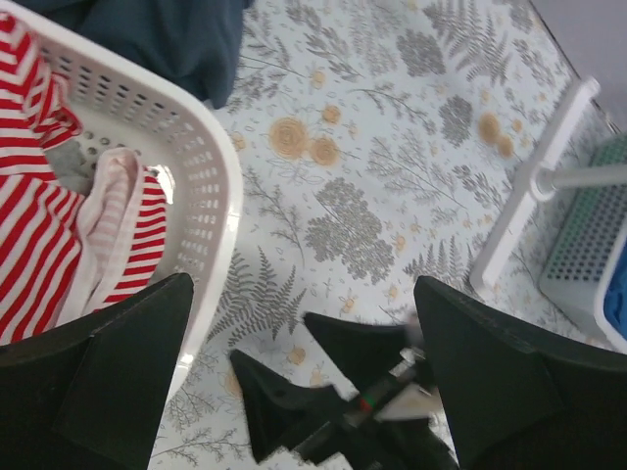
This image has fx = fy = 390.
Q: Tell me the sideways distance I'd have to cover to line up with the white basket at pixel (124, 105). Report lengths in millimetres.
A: Maybe 127 millimetres left.
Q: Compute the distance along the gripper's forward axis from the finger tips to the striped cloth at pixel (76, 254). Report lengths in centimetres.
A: The striped cloth at pixel (76, 254): 5.3 centimetres.
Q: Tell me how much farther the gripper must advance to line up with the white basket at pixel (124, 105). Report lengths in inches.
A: 6.4 inches forward.
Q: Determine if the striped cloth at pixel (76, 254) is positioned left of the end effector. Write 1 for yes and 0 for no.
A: 1
